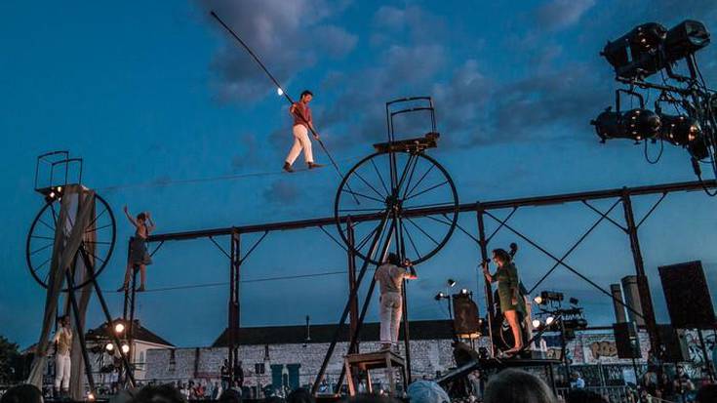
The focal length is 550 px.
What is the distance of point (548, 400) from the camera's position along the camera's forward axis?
1820mm

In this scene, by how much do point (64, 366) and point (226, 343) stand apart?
35.4 meters

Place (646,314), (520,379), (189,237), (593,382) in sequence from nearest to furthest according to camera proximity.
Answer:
(520,379) → (646,314) → (189,237) → (593,382)

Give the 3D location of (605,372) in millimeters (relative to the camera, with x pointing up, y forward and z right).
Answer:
(-9188, 29438, 13283)

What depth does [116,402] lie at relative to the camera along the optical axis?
3.75m

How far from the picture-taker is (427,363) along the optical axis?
120 feet

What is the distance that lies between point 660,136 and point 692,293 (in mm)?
2779

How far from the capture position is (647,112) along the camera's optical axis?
9.68 metres

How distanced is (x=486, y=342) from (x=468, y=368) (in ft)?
93.1

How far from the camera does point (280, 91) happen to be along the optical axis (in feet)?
32.2

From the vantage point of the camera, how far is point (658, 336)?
12.9m

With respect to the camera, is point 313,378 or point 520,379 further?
point 313,378

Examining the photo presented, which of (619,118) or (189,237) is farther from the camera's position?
(189,237)

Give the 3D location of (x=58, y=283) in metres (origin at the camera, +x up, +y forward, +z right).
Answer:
(-1.48, 9.87, -5.42)

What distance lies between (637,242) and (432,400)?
11.7 metres

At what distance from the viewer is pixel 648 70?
9141 mm

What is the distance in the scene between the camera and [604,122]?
10336 millimetres

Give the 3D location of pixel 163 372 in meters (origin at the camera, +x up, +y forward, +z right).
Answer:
(-12.61, 40.41, -14.41)

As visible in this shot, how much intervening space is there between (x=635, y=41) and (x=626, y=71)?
0.52m

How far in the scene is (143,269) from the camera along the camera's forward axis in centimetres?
1426

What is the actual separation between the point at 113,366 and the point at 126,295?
9.61 feet

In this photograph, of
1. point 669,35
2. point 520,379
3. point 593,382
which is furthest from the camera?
point 593,382

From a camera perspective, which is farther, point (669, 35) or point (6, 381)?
point (6, 381)
